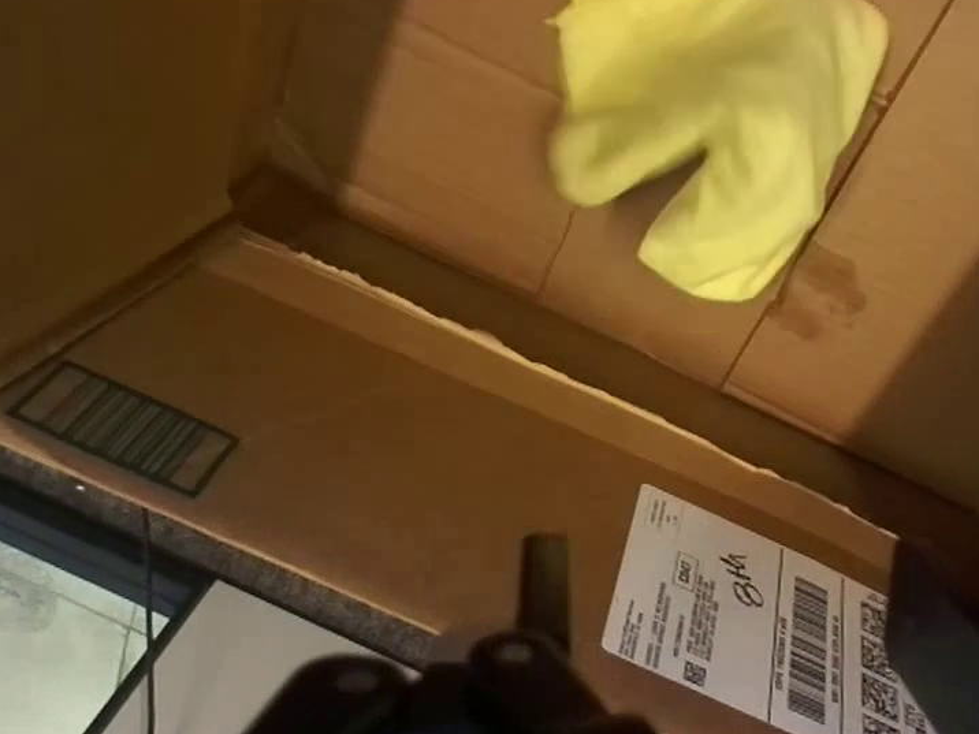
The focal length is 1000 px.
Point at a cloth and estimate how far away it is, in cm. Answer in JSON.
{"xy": [749, 84], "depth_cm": 45.1}
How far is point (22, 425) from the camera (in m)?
0.372
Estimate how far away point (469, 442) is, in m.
0.464
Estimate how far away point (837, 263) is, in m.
0.530
